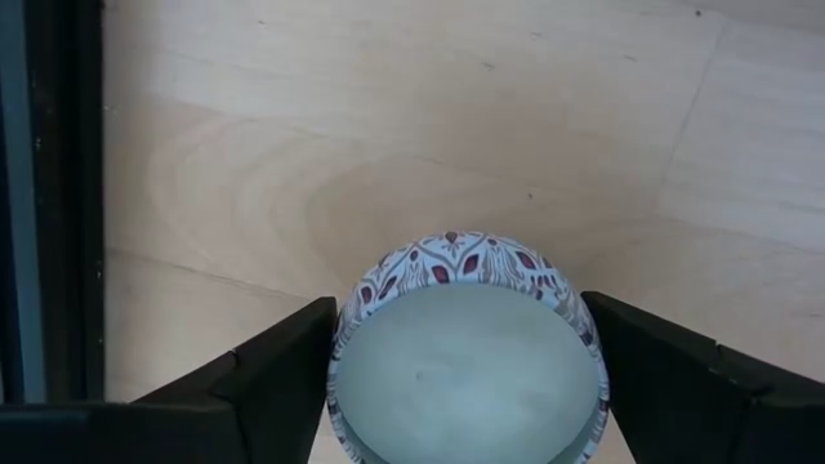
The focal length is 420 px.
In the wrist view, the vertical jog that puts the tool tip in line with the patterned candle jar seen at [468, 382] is 0.5 cm down.
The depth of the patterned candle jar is 8.9 cm.
